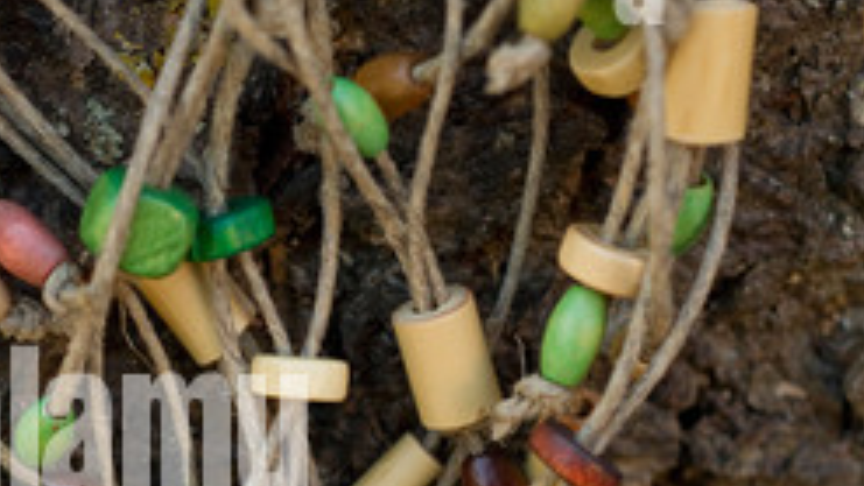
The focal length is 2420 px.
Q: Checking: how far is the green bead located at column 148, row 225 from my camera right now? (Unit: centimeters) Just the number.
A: 22.5
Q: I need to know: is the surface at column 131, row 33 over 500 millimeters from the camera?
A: No.
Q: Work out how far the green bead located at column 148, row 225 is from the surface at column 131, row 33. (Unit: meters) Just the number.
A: 0.030
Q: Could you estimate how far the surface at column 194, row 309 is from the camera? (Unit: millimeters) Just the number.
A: 236
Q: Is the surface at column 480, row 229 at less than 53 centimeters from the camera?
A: Yes.
